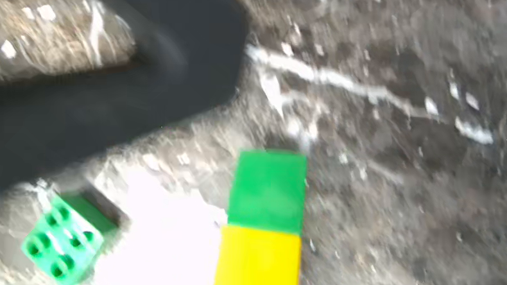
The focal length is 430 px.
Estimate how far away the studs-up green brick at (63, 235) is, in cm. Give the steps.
Actual span ≈ 3.3 cm
Edge pixels: (40, 218), (95, 258)
Span in the image = sqrt((95 - 40)^2 + (258 - 218)^2) = 68 px
Distance = focal length * actual span / span in the image = 430 * 3.3 / 68 = 20.9 cm
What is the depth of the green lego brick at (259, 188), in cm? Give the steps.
Actual span ≈ 3.1 cm
Edge pixels: (233, 185), (304, 195)
Span in the image = sqrt((304 - 233)^2 + (195 - 185)^2) = 72 px
Distance = focal length * actual span / span in the image = 430 * 3.1 / 72 = 18.5 cm
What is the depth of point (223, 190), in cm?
22.5
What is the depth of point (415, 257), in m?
0.21
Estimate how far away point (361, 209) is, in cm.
21.4
